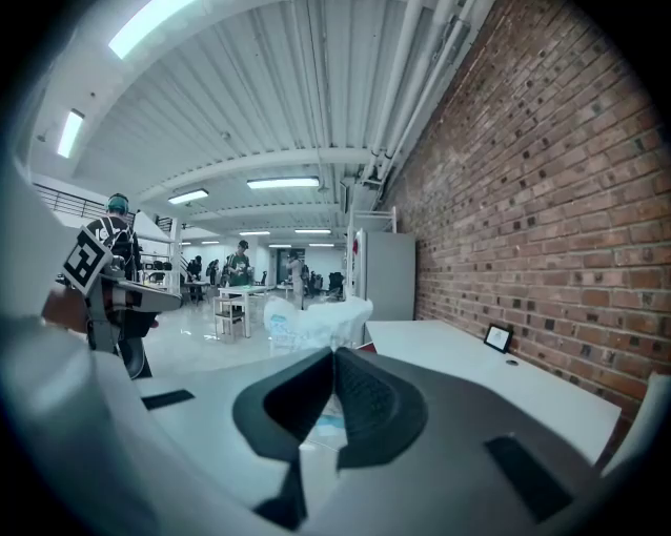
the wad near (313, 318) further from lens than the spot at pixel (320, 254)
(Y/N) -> N
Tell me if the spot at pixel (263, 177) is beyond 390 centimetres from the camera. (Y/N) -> N
